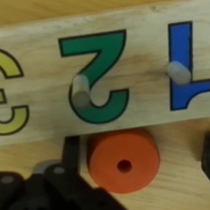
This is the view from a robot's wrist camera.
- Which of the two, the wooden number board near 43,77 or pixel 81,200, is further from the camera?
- The wooden number board near 43,77
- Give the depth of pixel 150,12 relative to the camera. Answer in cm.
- 13.2 cm
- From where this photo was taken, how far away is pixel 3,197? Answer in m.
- 0.101 m
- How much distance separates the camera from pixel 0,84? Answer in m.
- 0.139 m
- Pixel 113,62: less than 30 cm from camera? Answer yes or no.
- Yes
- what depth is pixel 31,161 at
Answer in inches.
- 6.6 in
